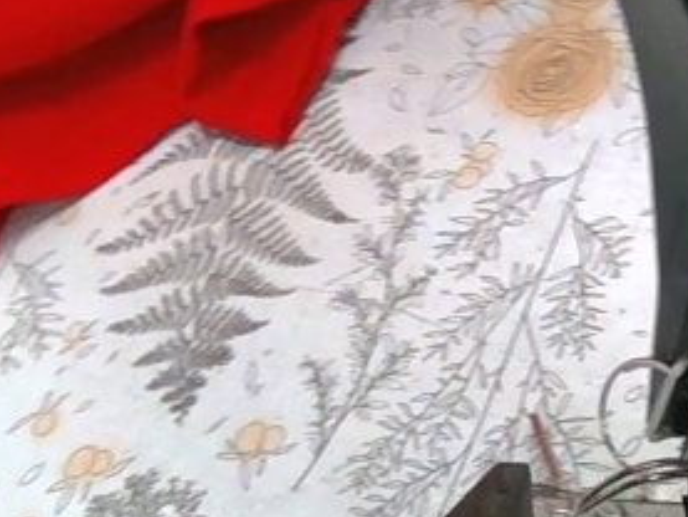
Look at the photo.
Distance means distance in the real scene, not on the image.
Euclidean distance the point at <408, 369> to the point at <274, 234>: 0.08 m
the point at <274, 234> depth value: 0.38 m
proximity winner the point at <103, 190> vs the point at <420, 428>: The point at <420, 428>
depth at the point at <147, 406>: 0.36 m
